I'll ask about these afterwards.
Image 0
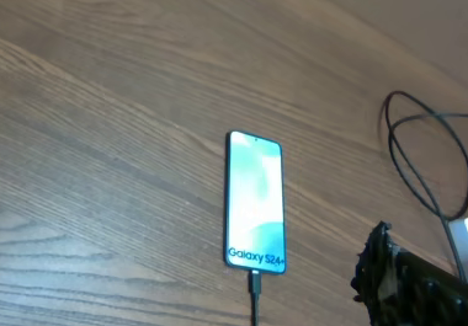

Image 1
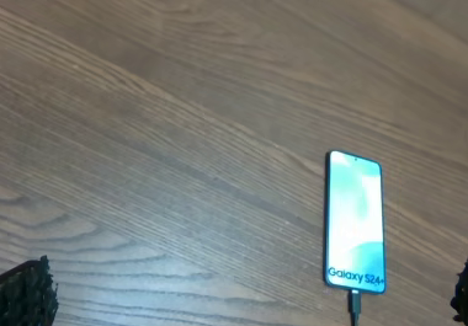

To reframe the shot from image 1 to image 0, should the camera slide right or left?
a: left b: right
b: right

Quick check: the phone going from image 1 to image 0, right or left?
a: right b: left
b: left

